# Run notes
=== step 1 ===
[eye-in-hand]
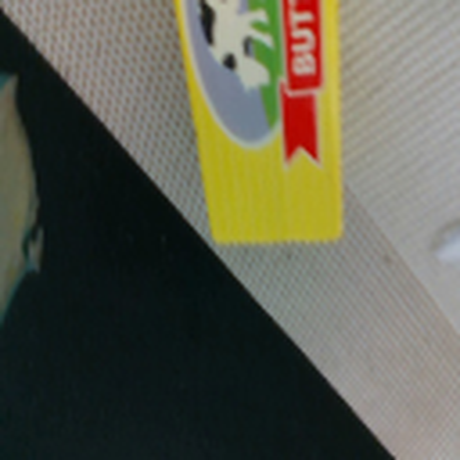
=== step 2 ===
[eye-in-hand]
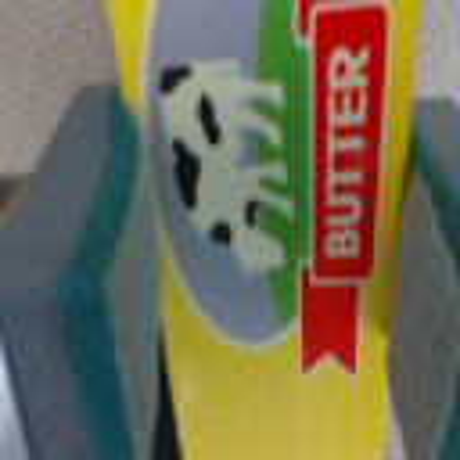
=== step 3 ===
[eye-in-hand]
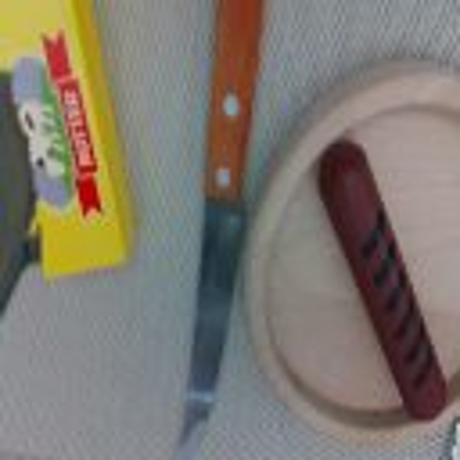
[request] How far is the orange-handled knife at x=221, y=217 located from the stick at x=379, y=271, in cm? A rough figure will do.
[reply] 7 cm or so.
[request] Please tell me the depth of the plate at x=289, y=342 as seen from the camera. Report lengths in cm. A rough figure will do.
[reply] Estimated at 21 cm.
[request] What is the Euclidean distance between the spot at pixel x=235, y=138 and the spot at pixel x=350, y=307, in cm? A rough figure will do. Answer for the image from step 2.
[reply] 3 cm or so.
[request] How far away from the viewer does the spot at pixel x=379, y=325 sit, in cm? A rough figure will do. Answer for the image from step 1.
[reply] It's roughly 17 cm from the lens.
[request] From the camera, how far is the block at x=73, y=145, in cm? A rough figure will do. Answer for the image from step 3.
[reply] Depth: 16 cm.
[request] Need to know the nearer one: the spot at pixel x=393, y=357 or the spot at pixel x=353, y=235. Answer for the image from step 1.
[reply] The spot at pixel x=353, y=235 is nearer.
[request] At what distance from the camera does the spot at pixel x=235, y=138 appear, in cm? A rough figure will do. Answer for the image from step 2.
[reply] Roughly 7 cm.
